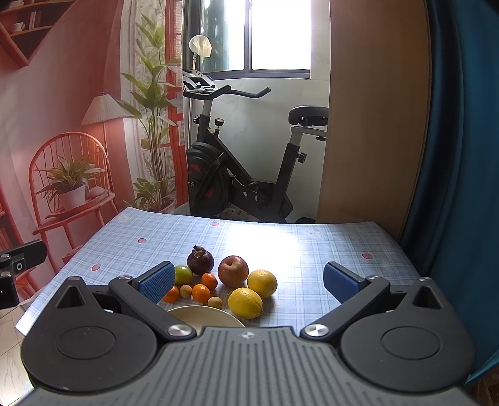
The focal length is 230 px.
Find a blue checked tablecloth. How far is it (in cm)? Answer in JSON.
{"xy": [312, 250], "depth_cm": 59.4}
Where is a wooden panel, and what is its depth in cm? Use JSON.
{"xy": [374, 125], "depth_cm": 60.6}
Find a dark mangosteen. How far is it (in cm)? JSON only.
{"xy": [200, 260], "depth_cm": 49.2}
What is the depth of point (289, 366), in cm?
4.3
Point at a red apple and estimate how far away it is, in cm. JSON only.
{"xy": [233, 270], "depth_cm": 45.9}
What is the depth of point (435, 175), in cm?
51.3
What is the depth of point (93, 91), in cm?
77.7
